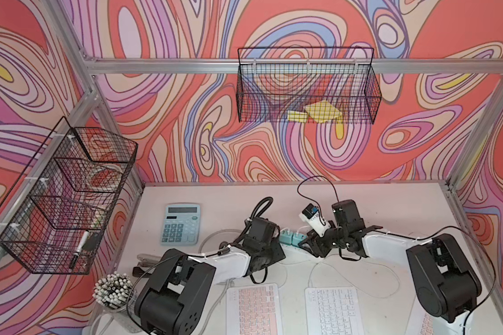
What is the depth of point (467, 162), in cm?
117.5
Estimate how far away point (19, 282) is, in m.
0.709
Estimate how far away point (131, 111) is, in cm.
103.3
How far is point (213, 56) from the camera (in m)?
0.920
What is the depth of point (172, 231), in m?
1.072
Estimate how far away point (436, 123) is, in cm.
109.0
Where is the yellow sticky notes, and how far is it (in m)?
(323, 110), 0.926 m
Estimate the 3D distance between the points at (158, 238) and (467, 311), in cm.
88.0
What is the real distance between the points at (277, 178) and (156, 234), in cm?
48.3
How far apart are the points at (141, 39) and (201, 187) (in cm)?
52.8
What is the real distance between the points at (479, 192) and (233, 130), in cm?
85.6
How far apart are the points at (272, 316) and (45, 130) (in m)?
0.726
